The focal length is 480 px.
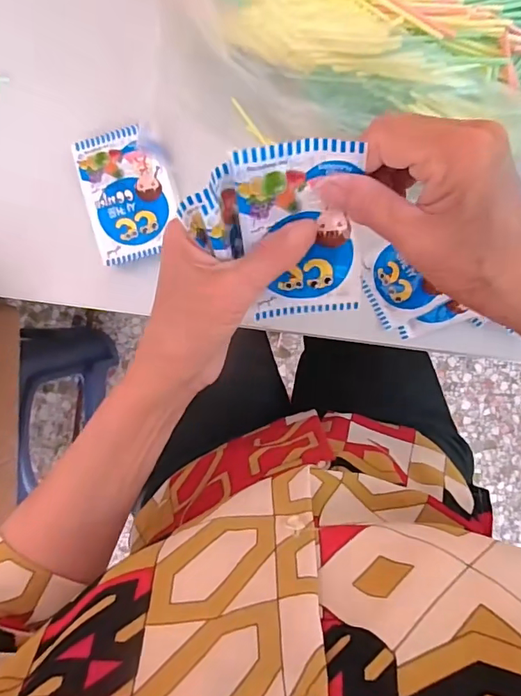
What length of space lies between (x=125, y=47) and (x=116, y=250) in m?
0.209

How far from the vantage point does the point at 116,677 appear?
19.8 cm

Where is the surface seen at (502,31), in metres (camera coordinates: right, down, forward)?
(0.160, -0.209, 0.319)

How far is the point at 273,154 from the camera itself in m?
0.233

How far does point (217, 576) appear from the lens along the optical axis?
0.788 ft

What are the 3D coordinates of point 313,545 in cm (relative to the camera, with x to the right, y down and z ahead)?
(2.7, 10.1, 24.8)

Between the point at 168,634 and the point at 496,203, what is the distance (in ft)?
0.785

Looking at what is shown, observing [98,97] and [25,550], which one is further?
[98,97]

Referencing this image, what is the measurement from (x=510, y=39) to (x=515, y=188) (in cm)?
18.9

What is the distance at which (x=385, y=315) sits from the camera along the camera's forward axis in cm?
40.0

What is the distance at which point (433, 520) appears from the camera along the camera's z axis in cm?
33.0

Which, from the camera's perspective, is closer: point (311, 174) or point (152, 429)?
point (311, 174)

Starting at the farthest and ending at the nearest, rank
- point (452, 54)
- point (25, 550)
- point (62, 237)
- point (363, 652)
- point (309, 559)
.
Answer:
point (62, 237), point (452, 54), point (25, 550), point (309, 559), point (363, 652)

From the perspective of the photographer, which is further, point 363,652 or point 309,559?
point 309,559

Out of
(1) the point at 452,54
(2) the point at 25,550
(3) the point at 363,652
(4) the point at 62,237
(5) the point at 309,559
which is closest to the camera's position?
(3) the point at 363,652

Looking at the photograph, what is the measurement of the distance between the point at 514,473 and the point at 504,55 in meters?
0.984

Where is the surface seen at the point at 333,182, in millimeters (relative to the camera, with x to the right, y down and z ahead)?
(36, -82, 238)

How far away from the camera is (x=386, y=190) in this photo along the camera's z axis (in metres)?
0.234

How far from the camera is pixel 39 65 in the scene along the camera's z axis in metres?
0.427

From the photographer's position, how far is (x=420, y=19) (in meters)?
0.317

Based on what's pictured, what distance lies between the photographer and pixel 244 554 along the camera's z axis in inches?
9.84

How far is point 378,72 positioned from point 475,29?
0.218ft

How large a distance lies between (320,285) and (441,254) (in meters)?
0.076
